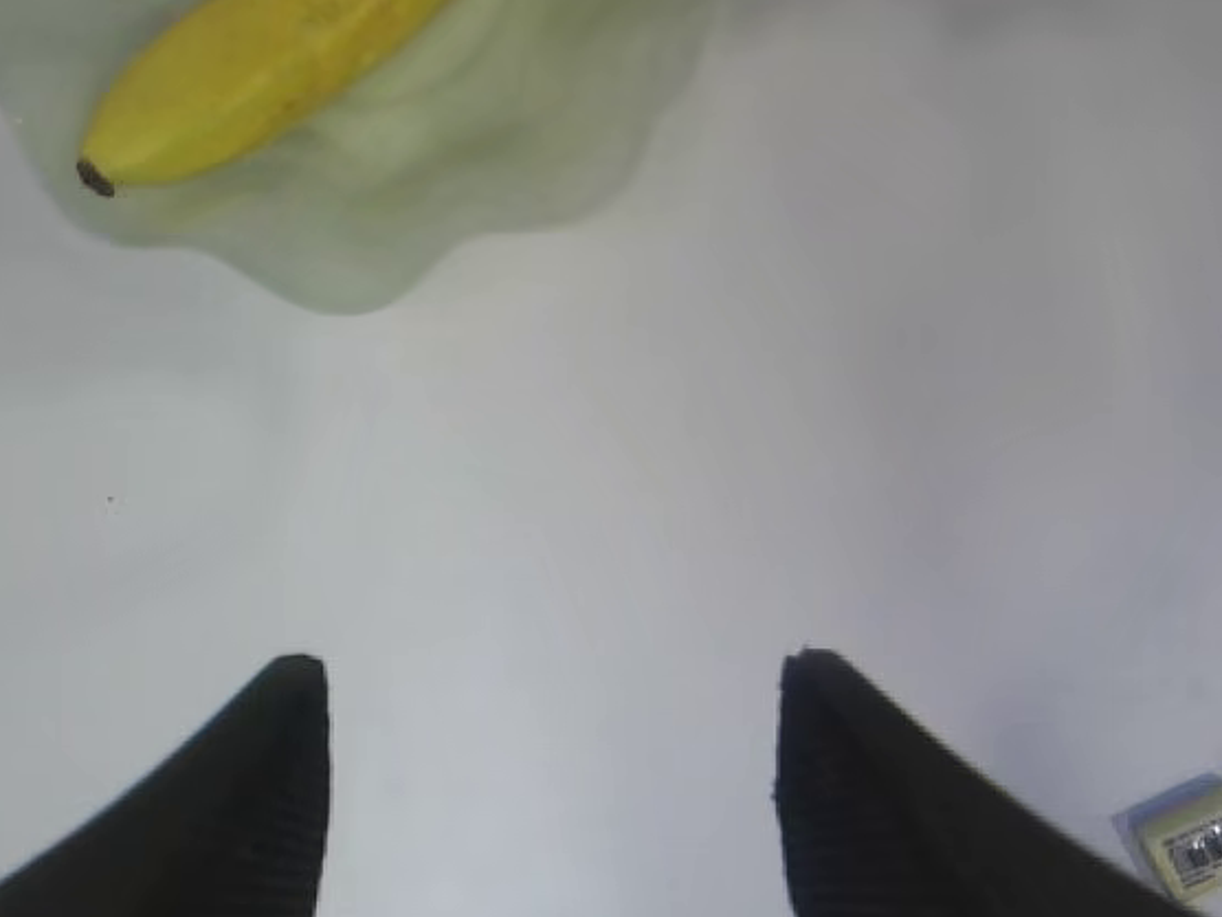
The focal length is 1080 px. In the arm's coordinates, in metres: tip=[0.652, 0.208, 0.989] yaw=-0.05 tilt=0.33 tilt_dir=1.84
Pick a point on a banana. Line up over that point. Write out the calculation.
Banana: at (280, 40)
Going straight down, the gripper lands at: (617, 510)
Error right in the picture ~ -0.089 m
Error up in the picture ~ 0.129 m
Picture right, in the arm's axes = (cos(yaw), sin(yaw)) = (cos(-0.05), sin(-0.05)) = (0.999, -0.050)
Picture up, in the arm's axes = (-sin(yaw), cos(yaw)) = (0.050, 0.999)
Move = error right * picture right + error up * picture up = -0.089 * (0.999, -0.050) + 0.129 * (0.050, 0.999) = (-0.082, 0.133) m
New position = tip + move = (0.652, 0.208) + (-0.082, 0.133) = (0.570, 0.341) m
Distance to move = sqrt((-0.082)**2 + 0.133**2) = 0.156 m
Lined up before the move (within 0.02 m)? 0.156 >= 0.02, so no
